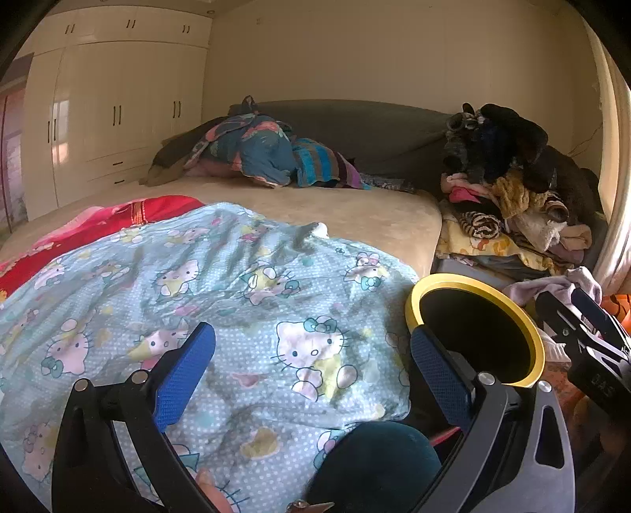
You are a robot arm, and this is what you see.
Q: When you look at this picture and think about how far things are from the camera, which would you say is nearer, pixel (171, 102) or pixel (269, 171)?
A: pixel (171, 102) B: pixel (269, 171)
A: B
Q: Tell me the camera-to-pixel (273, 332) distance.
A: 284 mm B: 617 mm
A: A
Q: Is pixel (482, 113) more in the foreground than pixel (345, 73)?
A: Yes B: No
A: A
